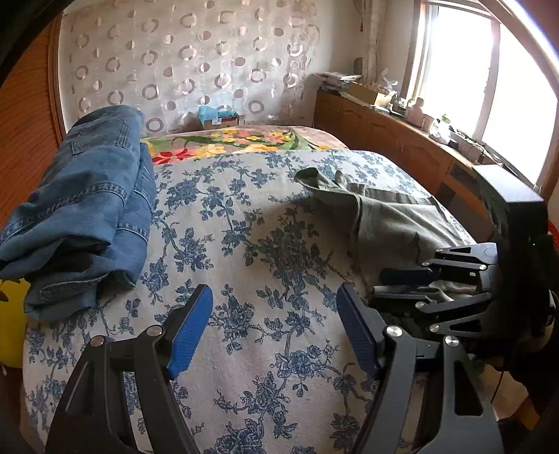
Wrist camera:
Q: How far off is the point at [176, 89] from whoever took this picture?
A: Close to 1383 mm.
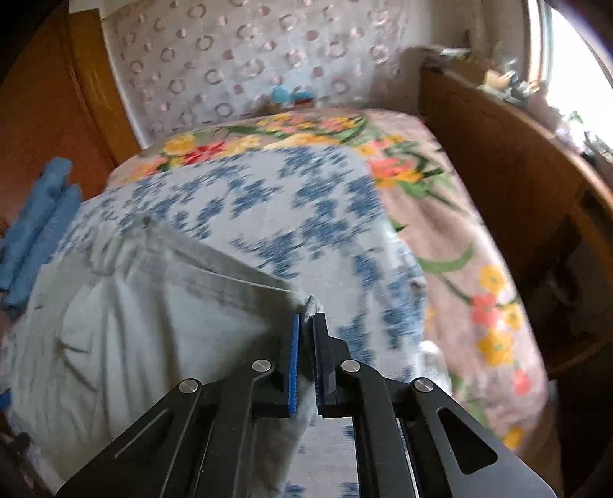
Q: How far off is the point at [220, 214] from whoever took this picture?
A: Close to 207 mm.
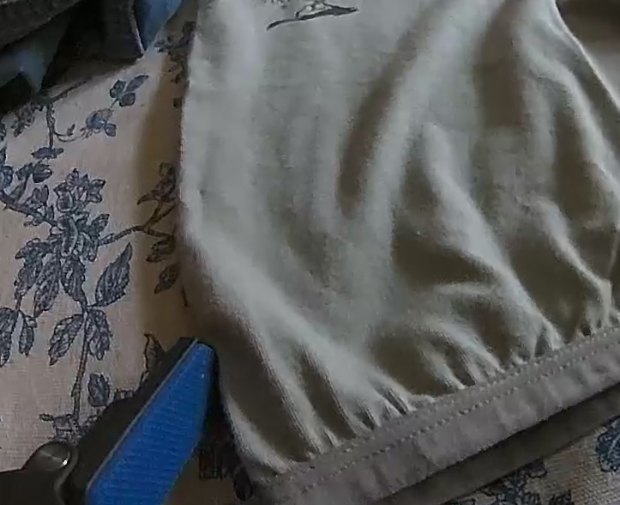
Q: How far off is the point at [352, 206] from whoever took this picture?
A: Close to 146 mm.
